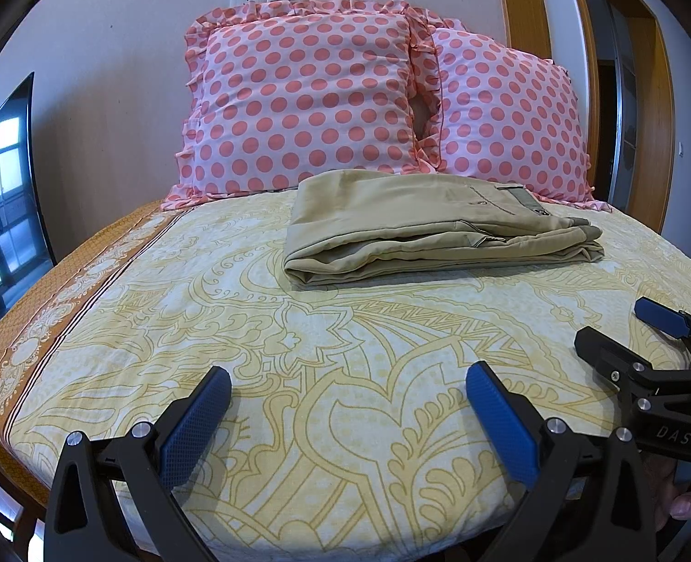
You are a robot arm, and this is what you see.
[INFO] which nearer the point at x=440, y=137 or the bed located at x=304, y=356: The bed located at x=304, y=356
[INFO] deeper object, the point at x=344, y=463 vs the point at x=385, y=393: The point at x=385, y=393
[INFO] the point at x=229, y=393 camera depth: 107 mm
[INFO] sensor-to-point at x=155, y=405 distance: 99 mm
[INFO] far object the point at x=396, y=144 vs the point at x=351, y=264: The point at x=396, y=144
